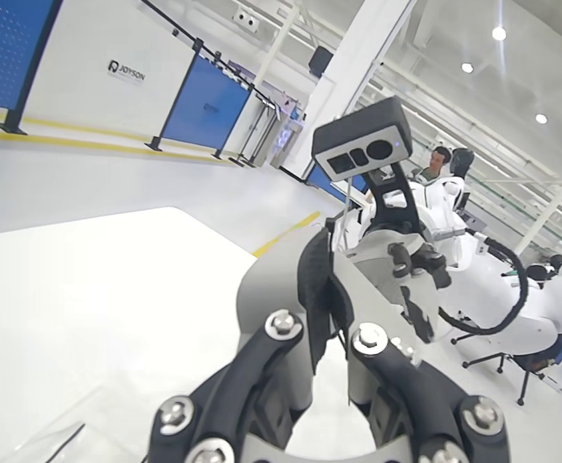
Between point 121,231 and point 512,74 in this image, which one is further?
point 512,74

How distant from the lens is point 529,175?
15.169 ft

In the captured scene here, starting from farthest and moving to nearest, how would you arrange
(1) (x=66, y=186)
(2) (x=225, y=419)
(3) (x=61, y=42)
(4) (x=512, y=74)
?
(4) (x=512, y=74), (3) (x=61, y=42), (1) (x=66, y=186), (2) (x=225, y=419)

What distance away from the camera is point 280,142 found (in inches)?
197.48

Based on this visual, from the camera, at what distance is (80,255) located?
0.49m

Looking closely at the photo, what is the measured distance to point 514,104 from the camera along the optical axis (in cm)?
437.4

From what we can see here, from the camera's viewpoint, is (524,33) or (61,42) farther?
(524,33)

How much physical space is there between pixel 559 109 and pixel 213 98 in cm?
456.5

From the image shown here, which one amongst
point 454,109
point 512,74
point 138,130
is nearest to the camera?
point 138,130

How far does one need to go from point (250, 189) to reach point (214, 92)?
1.15 metres

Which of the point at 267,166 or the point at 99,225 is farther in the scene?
the point at 267,166

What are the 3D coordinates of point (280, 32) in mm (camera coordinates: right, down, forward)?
(-17, -3120, 5138)

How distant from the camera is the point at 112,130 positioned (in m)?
2.96

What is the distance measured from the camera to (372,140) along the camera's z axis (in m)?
0.21

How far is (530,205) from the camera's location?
4.70m

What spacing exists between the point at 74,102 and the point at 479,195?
544.1 cm

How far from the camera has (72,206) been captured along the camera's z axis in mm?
1814

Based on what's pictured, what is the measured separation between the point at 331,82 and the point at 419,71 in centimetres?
244.3

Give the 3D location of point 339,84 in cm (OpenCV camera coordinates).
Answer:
(63.5, -161.5, 350.0)

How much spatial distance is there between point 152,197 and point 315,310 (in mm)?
2490

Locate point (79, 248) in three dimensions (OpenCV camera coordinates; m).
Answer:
(-0.296, 0.026, 0.505)

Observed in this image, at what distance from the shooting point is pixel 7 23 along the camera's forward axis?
183.4cm

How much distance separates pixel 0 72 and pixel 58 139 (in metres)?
0.53
